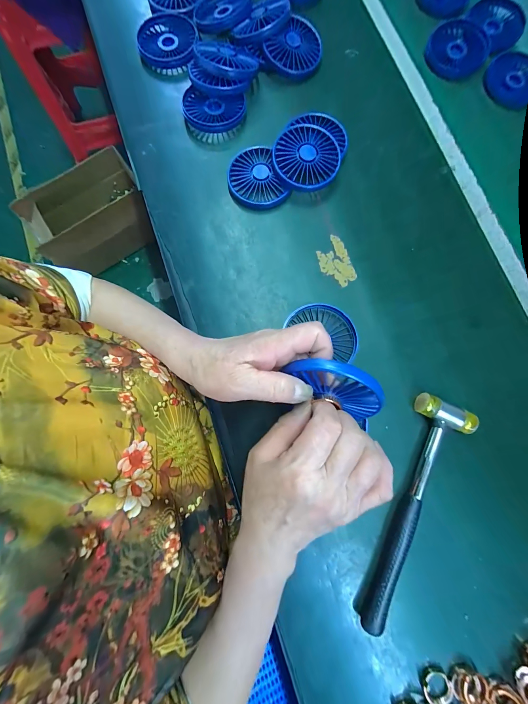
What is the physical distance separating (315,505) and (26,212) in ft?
3.83

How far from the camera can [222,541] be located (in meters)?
0.22

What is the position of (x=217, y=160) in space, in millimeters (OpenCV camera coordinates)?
(-64, -264, 365)

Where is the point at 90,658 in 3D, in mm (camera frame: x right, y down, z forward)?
(-89, 157, 135)

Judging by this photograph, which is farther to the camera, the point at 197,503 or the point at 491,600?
the point at 491,600

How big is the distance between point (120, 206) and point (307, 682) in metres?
1.13

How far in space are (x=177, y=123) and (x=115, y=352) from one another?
1.186 feet

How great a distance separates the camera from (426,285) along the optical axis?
0.34 meters

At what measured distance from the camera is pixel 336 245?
1.136 ft

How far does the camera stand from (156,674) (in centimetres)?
15.8

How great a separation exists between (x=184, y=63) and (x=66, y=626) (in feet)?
1.99

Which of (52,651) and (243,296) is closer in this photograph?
(52,651)

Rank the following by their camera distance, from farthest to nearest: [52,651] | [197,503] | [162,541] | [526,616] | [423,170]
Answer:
[423,170], [526,616], [197,503], [162,541], [52,651]

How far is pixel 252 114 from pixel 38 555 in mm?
528

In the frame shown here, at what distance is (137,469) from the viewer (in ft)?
0.62

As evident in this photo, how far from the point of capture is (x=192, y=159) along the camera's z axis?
1.210 ft

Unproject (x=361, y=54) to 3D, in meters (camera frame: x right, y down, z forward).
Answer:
(0.147, -0.451, 0.401)

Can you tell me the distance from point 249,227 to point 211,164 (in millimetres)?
110

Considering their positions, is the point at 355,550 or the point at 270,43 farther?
the point at 270,43

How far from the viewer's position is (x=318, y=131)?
34.6cm

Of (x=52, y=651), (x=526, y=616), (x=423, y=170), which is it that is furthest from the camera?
(x=423, y=170)

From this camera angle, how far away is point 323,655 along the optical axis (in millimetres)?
271

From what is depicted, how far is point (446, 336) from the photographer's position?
319mm
